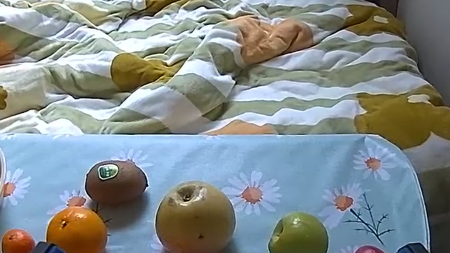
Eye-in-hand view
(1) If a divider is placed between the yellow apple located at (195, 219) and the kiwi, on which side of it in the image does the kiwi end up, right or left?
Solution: Left.
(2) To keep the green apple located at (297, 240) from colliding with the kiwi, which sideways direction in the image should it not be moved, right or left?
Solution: Left.
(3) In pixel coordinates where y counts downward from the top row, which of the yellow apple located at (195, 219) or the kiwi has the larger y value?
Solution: The yellow apple.
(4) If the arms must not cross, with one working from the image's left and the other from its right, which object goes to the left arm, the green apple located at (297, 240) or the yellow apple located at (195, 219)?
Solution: The yellow apple.
